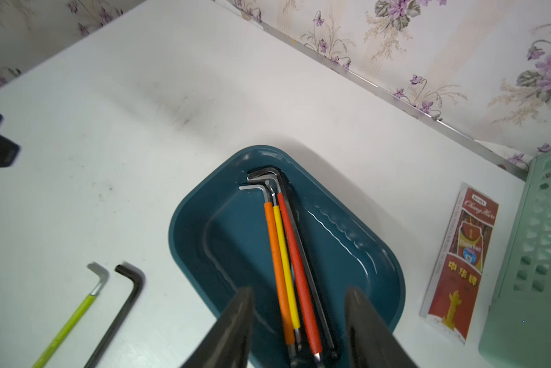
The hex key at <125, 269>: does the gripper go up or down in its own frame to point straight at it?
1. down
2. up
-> 1
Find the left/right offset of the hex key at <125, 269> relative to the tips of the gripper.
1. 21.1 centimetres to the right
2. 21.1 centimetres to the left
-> 2
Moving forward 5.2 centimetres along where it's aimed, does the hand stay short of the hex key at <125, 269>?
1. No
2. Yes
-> 2
